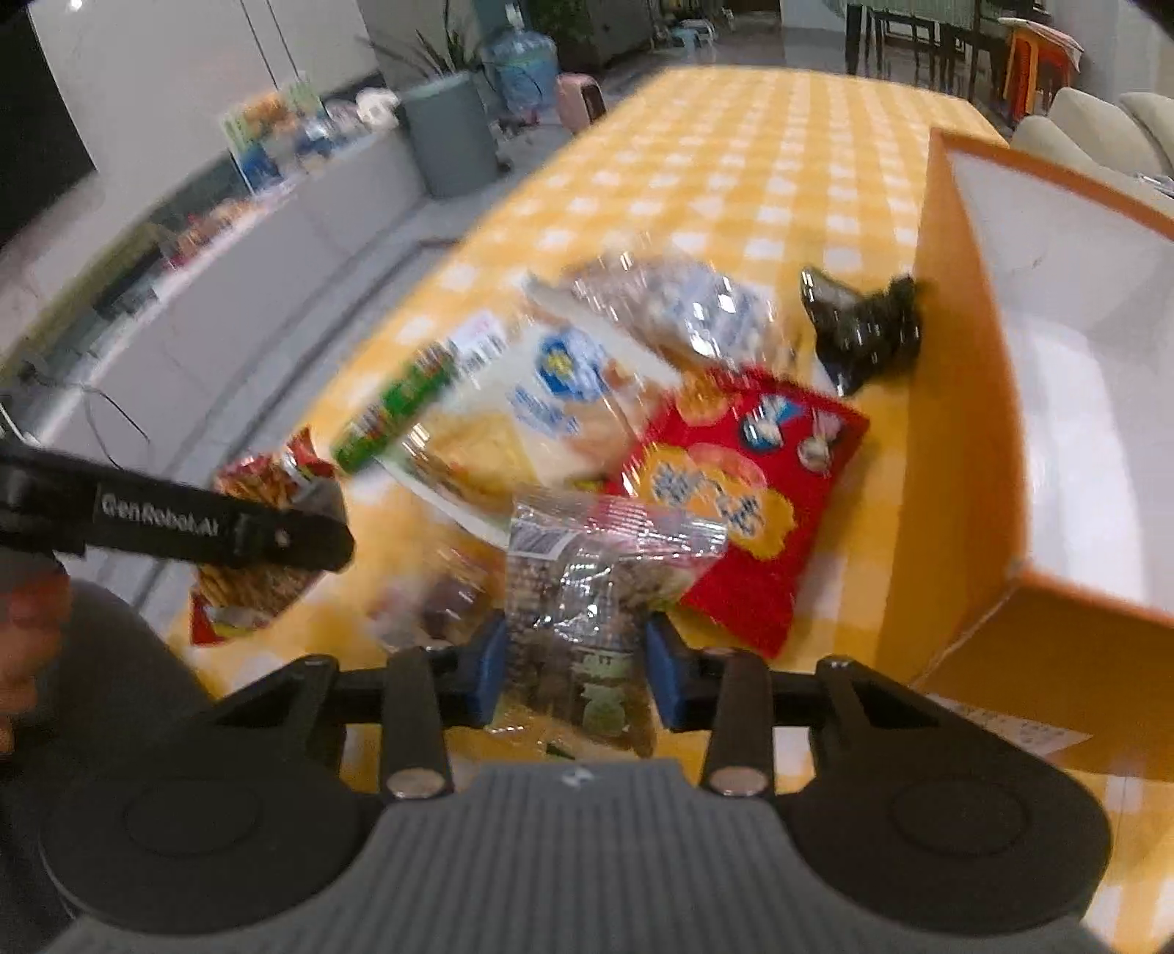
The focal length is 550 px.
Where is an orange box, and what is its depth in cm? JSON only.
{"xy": [1033, 588], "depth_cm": 7.7}
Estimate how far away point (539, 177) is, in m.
0.513
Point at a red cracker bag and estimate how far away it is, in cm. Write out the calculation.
Location: (752, 452)
Opposite edges: (628, 461), (815, 534)
Apparent size = √((815 - 628)² + (534 - 461)²) = 201 px
Physical size ≈ 8.0 cm
Distance from the camera = focal length × physical size / apparent size = 550 × 8.0 / 201 = 21.9 cm
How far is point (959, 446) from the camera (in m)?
0.138
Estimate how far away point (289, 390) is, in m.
1.109
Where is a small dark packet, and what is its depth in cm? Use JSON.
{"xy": [866, 336], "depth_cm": 25.1}
